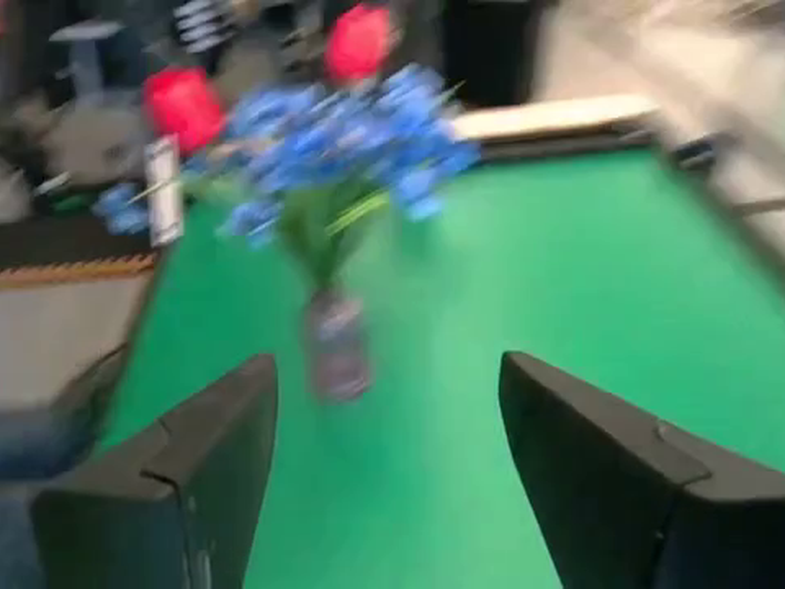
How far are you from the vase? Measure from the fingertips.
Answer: 36.0 cm
